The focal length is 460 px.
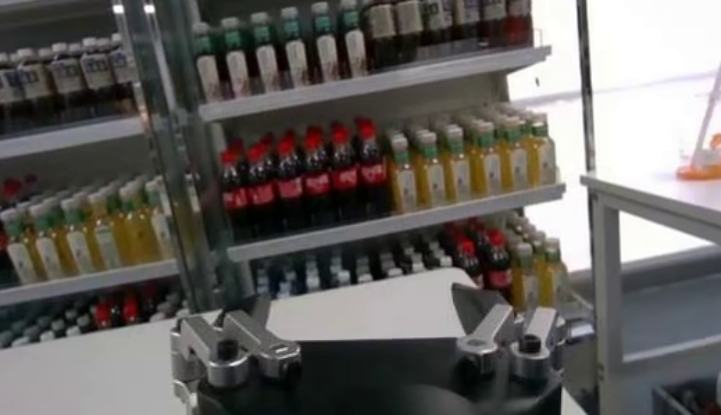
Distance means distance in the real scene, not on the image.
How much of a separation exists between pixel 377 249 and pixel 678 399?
81.3cm

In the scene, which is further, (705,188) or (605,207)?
(605,207)

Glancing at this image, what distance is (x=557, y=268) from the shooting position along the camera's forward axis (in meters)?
1.216

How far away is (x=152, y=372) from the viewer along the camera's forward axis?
0.519 metres

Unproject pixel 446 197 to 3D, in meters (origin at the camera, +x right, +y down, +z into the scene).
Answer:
(0.222, -0.025, 1.194)

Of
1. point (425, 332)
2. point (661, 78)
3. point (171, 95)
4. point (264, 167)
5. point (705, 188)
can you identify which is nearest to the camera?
point (425, 332)

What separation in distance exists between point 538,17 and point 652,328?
1226 millimetres

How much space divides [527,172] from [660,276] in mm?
1162

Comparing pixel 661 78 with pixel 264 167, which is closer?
pixel 264 167

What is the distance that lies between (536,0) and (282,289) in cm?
116.8

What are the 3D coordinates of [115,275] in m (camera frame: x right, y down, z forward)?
(-0.608, 0.169, 1.131)

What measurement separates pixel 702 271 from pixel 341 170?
1763mm

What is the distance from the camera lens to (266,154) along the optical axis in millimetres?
1159

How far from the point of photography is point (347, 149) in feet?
3.792

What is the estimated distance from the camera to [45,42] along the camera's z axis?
1.302m

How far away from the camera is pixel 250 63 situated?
1.135 m

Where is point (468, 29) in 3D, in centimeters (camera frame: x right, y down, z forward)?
(27.0, -44.4, 114.4)

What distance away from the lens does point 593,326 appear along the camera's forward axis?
3.875ft

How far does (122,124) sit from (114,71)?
0.137 metres

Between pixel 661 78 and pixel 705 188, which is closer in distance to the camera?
pixel 705 188

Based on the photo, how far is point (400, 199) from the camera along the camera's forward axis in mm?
1176

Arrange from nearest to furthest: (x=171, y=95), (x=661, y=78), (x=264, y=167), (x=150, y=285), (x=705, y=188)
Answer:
(x=705, y=188), (x=171, y=95), (x=264, y=167), (x=150, y=285), (x=661, y=78)

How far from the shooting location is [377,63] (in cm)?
115.0
